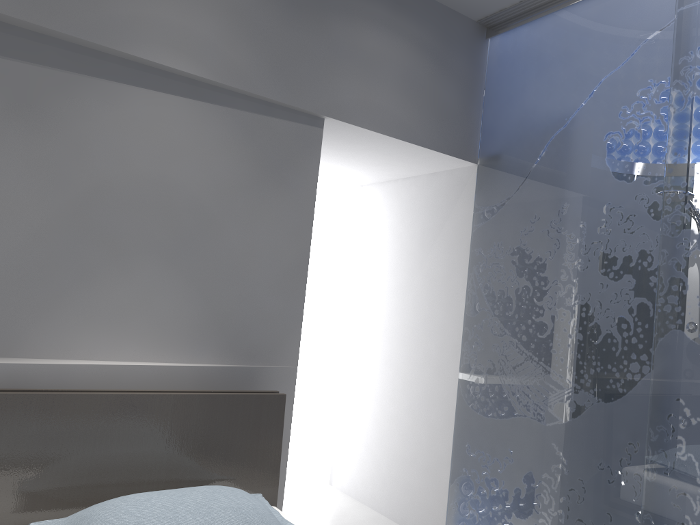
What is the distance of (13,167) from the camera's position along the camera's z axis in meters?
2.02

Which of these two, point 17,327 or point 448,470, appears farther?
point 448,470

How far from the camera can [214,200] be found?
241cm

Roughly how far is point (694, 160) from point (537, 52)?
1.03 m

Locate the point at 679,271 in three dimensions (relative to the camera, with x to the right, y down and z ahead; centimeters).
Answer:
(121, 3, 223)

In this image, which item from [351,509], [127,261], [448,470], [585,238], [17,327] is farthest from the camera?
[351,509]

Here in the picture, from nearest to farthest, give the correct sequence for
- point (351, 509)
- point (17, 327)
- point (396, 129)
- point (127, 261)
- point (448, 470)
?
point (17, 327), point (127, 261), point (396, 129), point (448, 470), point (351, 509)

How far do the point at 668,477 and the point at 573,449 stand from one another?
16.3 inches

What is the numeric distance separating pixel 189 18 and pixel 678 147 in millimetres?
1912

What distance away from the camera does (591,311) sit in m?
2.53

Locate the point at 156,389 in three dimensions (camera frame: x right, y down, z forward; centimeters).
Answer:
(-71, 46, 221)

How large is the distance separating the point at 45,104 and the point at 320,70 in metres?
1.11

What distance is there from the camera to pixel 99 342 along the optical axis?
217 centimetres

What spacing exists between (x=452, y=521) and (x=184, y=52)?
2484 mm

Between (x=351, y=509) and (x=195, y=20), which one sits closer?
(x=195, y=20)

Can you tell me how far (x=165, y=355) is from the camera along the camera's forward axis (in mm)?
2300

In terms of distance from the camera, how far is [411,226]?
3.62m

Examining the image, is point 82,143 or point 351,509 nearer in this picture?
point 82,143

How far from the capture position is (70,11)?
2054mm

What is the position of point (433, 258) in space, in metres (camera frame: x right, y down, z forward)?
(0.47, -0.03, 3.42)

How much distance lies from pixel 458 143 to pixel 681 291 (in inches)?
53.0

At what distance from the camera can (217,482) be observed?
2.17m

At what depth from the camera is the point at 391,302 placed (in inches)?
145
